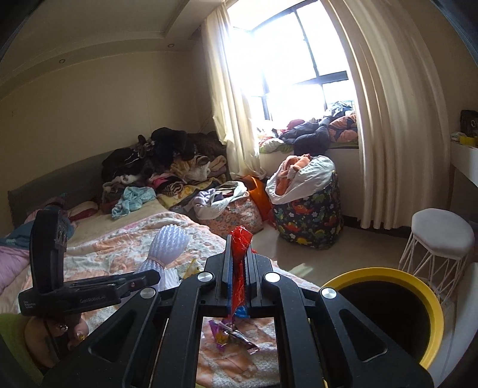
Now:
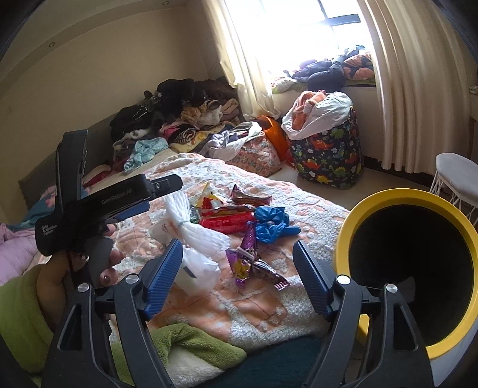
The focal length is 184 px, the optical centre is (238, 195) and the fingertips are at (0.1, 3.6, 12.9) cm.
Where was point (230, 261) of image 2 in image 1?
[213, 329]
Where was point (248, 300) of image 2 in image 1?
[226, 359]
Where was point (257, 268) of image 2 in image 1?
[234, 337]
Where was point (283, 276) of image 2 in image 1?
[255, 343]
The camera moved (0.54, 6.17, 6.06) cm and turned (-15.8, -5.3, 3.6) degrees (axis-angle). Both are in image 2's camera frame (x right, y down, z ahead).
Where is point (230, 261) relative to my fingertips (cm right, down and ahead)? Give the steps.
Match in image 1: (213, 329)
Lens distortion: too large to triangulate
Depth by eye ≈ 23.6 cm
Right of the camera ≈ -1.0 cm
Down from the camera ≈ 8.7 cm
Offset = (right, down, depth) - fingertips = (-1.0, 8.7, 23.6) - (0.1, 3.6, 12.9) = (-1.1, 5.1, 10.7) cm
Would the fingertips close on that exact spot? no
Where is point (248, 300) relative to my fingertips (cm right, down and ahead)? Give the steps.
Match in image 1: (226, 359)
Lens distortion: too large to triangulate
Depth by eye ≈ 19.7 cm
Right of the camera ≈ 1.2 cm
Down from the camera ≈ 12.7 cm
Offset = (right, down, depth) - fingertips = (1.2, 12.7, 19.7) - (0.1, 3.6, 12.9) = (1.1, 9.1, 6.8) cm
Would the fingertips close on that exact spot? no
